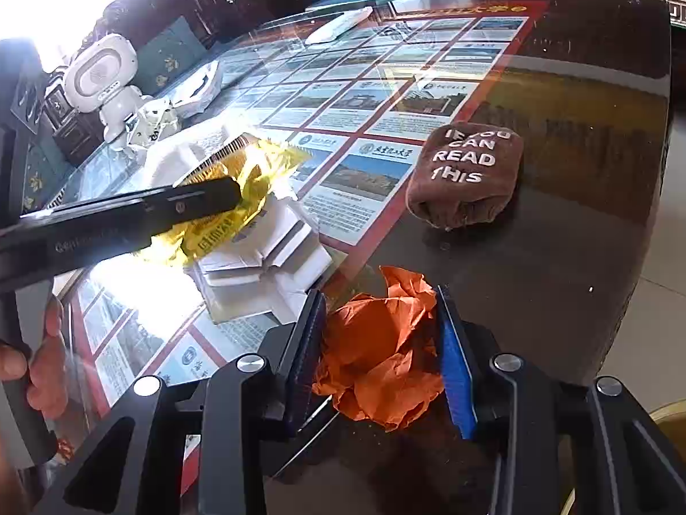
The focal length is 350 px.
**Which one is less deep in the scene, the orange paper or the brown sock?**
orange paper

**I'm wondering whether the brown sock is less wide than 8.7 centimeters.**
yes

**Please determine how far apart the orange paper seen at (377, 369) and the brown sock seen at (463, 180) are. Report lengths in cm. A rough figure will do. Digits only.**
11

